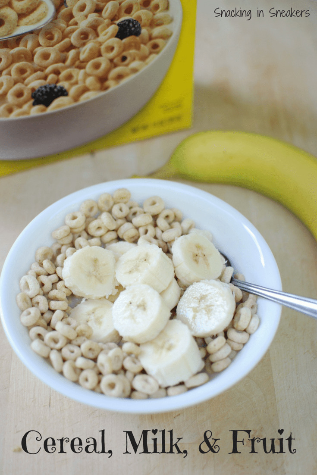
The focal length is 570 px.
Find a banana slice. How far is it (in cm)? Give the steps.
Location: (171, 354)
Opposite edges: (157, 380), (187, 326)
Size in the image = sqrt((187 - 157)^2 + (380 - 326)^2) = 62 px
Actual size ≈ 2.9 cm
Depth = focal length * actual size / size in the image = 570 * 2.9 / 62 = 26.7 cm
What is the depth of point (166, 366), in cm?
26.6
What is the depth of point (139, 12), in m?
0.321
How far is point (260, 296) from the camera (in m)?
0.292
